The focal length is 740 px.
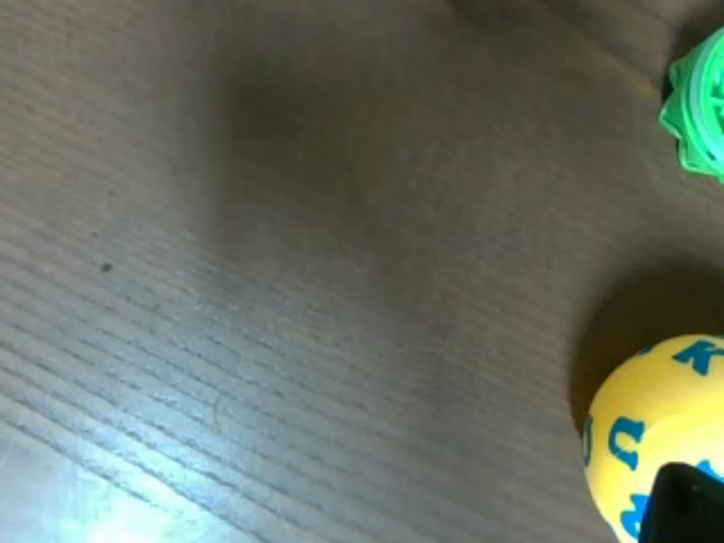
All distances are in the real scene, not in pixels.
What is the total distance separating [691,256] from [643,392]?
0.066 metres

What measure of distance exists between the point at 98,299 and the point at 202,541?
0.274 feet

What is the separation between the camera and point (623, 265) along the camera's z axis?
0.245 metres

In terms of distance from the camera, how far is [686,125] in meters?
0.230

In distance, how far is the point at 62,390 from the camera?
22.6 cm

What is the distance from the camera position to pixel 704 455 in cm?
18.6

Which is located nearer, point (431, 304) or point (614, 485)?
point (614, 485)

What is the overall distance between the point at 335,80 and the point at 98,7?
0.080 m

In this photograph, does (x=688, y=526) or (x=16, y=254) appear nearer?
(x=688, y=526)

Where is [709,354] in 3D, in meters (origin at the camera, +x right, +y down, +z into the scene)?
(0.089, 0.021, 0.200)

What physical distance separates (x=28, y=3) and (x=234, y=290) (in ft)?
0.372

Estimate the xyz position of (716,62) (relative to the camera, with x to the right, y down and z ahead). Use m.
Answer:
(0.103, -0.061, 0.224)

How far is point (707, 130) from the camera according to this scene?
225 mm

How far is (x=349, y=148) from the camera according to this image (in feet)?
0.768

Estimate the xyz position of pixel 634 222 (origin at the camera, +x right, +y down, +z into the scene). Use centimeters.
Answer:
(8.6, -1.6, 24.5)

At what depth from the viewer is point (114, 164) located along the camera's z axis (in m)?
0.226

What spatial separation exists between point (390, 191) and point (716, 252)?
0.106m

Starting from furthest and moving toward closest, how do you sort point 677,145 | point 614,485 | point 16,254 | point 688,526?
point 677,145 > point 16,254 > point 614,485 > point 688,526

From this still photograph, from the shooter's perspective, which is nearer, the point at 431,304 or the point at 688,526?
the point at 688,526

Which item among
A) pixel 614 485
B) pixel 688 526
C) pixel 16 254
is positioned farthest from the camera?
pixel 16 254

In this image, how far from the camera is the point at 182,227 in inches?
9.00

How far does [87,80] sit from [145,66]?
1.9cm

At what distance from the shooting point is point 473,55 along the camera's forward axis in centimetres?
23.8
